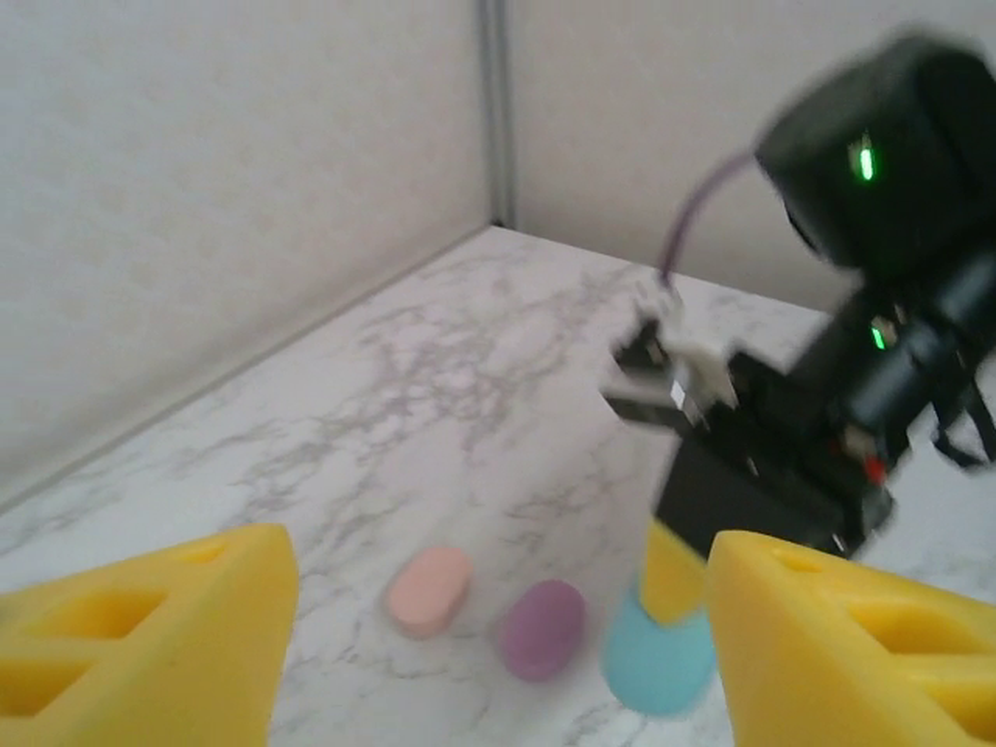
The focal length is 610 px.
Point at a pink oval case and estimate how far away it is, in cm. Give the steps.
Pixel: (428, 589)
Opposite edges: (400, 627), (461, 551)
Size in the image = sqrt((461 - 400)^2 + (627 - 551)^2) = 97 px
Real size: about 6.0 cm
Distance = focal length * real size / size in the image = 610 * 6.0 / 97 = 37.7 cm
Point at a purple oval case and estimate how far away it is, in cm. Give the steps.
Pixel: (542, 629)
Opposite edges: (514, 674), (571, 587)
Size in the image = sqrt((571 - 514)^2 + (674 - 587)^2) = 104 px
Real size: about 6.0 cm
Distance = focal length * real size / size in the image = 610 * 6.0 / 104 = 35.2 cm
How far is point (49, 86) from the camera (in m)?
0.44
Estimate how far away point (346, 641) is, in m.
0.38
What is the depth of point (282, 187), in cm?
62.5
